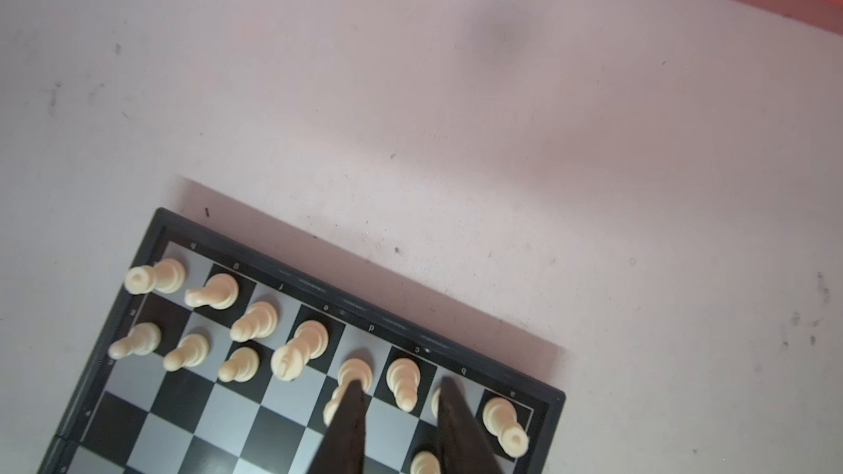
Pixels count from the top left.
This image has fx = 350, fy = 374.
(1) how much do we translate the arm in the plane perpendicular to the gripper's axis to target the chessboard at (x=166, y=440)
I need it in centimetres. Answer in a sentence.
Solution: The move is 12.4 centimeters to the left and 10.6 centimeters down.
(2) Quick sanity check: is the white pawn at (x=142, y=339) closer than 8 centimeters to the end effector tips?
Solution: no
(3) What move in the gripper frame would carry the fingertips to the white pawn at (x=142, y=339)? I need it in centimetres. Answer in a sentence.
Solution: It's 13.4 centimeters to the left, 5.7 centimeters down and 7.3 centimeters forward.
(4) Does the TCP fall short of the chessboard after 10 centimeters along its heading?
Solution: no
